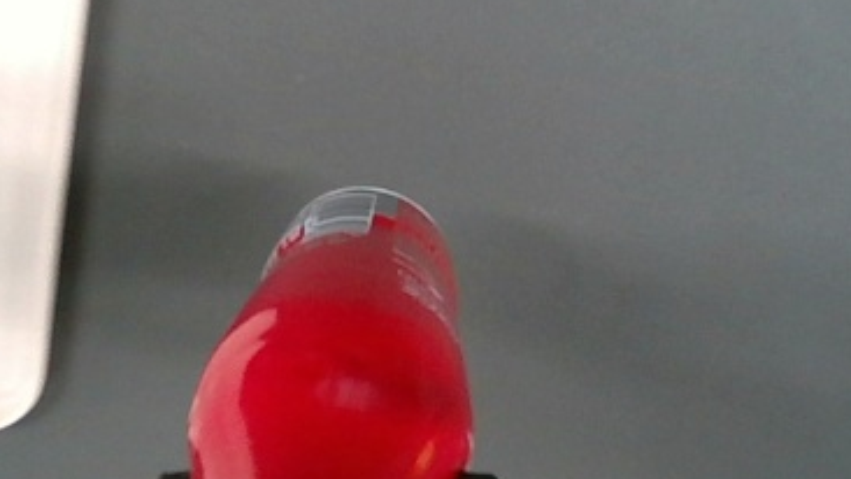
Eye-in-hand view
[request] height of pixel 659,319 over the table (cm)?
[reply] Approximately 0.0 centimeters.
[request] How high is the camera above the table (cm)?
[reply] Approximately 37.7 centimeters.
